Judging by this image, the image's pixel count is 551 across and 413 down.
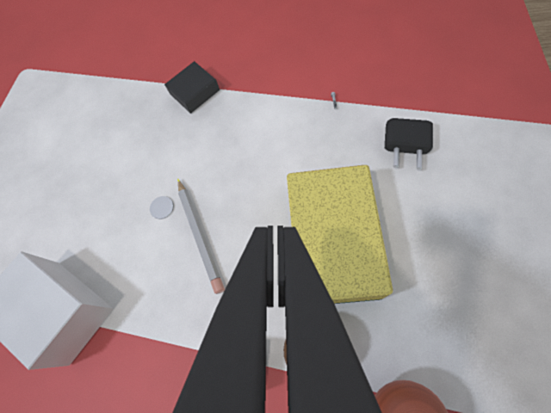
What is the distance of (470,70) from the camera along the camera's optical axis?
339 millimetres

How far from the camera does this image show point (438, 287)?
0.27 meters

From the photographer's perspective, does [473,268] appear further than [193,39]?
No

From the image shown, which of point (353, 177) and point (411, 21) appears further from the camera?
point (411, 21)

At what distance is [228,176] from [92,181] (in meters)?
0.13

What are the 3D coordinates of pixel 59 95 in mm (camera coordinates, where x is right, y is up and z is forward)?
(-232, 120, 378)

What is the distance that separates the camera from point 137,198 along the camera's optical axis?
0.32m

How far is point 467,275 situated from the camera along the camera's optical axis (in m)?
0.27

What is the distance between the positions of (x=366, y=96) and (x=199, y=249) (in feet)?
0.70

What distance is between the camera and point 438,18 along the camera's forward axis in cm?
36.5

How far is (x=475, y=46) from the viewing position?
34.8cm

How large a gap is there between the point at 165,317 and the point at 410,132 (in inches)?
10.04

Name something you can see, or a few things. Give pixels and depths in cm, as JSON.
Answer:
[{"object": "charger", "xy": [408, 138], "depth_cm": 30.0}, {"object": "coin", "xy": [161, 207], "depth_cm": 31.6}, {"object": "block", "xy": [192, 87], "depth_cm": 34.0}, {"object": "sponge", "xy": [342, 231], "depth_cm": 25.6}, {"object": "box", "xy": [46, 312], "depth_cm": 24.9}, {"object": "bolt", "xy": [334, 100], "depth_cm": 33.6}]

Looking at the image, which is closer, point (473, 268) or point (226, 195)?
point (473, 268)

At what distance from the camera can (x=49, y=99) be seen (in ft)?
1.24

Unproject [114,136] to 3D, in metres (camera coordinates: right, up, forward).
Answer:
(-0.161, 0.070, 0.352)

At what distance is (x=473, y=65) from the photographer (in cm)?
34.1

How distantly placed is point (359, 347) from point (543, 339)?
0.426 ft
